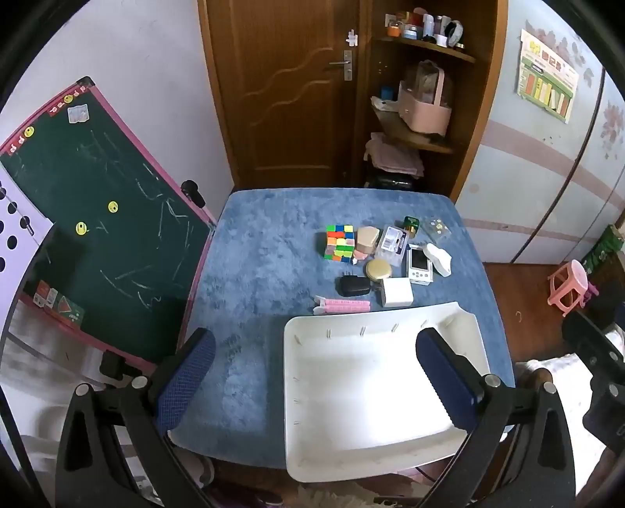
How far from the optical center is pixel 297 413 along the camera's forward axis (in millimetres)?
324

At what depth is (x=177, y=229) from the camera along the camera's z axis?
0.601 m

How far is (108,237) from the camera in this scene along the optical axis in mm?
384

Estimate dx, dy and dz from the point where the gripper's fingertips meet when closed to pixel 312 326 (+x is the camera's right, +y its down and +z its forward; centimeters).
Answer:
(-0.1, 6.5, 23.3)

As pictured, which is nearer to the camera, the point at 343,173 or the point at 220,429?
the point at 220,429

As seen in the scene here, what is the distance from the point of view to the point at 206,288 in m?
0.470

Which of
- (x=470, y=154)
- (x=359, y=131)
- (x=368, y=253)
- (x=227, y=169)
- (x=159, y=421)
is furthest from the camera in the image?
(x=227, y=169)

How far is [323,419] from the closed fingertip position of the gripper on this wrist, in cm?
28.6

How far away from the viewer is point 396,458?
25.1cm

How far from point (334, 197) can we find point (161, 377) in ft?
1.978

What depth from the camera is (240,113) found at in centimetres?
120.6

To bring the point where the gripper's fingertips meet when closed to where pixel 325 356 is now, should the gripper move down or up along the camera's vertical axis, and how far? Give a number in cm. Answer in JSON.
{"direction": "down", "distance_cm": 12.6}

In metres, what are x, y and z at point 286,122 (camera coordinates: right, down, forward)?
(-0.163, -0.838, 1.265)

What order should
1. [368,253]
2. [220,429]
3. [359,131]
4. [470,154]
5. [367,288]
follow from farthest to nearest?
1. [359,131]
2. [470,154]
3. [368,253]
4. [367,288]
5. [220,429]

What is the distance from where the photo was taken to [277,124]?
50.21 inches

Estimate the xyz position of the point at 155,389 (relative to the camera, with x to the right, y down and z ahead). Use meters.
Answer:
(-0.055, 0.045, 0.062)

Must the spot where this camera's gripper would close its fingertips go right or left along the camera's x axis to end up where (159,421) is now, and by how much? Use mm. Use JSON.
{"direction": "left", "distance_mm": 51}

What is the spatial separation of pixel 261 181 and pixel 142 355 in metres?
1.455

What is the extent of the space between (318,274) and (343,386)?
0.224 m

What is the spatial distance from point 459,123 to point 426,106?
14.9cm

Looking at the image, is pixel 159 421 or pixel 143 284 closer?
pixel 159 421

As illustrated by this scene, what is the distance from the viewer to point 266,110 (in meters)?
1.199

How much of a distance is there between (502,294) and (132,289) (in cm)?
173.5

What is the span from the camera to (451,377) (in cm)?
7.0

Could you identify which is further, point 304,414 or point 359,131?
point 359,131

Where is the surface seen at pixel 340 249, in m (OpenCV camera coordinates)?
(0.054, -0.023, 0.472)

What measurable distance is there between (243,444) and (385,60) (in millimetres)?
1548
